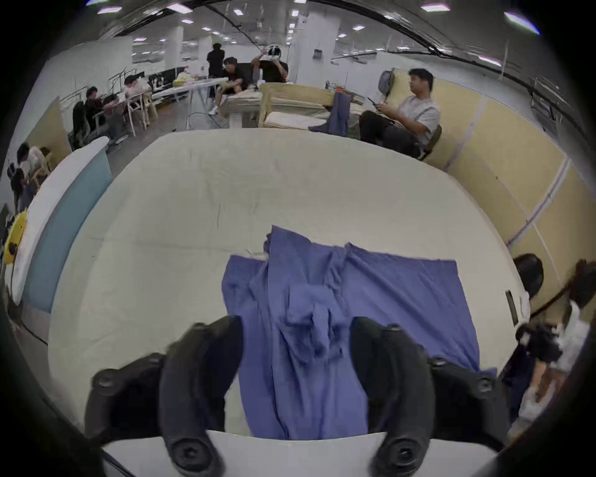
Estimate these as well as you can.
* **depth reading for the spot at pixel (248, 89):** 189.1 centimeters.
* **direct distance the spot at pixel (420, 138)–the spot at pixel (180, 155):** 160.0 centimeters.
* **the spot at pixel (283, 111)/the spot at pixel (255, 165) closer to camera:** The spot at pixel (255, 165).
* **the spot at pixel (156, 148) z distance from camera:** 52.7 centimeters.
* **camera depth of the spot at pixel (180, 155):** 50.1 centimeters.
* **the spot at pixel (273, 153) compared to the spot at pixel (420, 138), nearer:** The spot at pixel (273, 153).
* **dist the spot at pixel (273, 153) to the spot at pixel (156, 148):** 52.6 centimeters.
